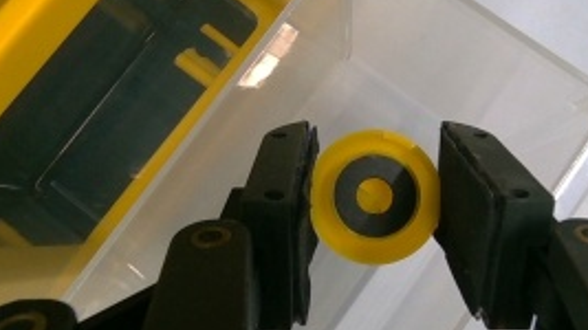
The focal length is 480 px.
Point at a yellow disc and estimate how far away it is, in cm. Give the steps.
Pixel: (373, 179)
Endpoints: (375, 130), (375, 262)
Apparent size = 262 - 130 = 132 px
Real size ≈ 2.5 cm
Distance = focal length · real size / apparent size = 480 · 2.5 / 132 = 9.1 cm
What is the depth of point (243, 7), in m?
0.191
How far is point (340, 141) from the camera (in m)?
0.093
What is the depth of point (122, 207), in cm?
18.2
